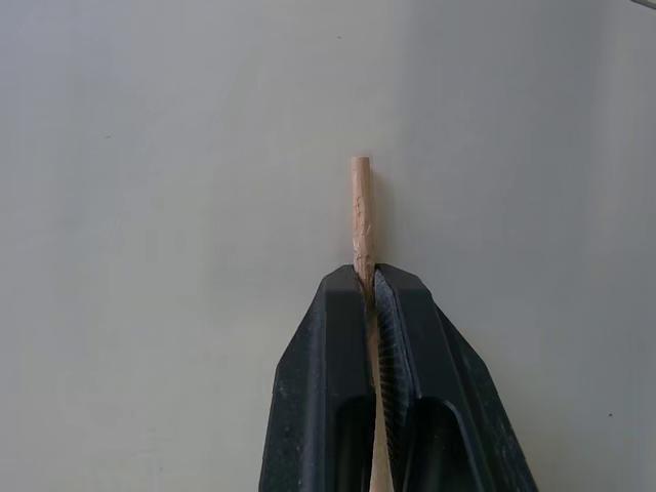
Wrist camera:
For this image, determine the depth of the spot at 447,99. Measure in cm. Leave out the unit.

10.9

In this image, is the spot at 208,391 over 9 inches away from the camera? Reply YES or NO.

NO.

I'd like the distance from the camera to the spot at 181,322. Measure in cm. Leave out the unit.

10.7

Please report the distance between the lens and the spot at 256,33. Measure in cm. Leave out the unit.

10.8

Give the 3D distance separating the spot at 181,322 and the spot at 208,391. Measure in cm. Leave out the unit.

2.0

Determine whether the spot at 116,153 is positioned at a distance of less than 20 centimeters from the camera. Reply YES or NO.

YES.

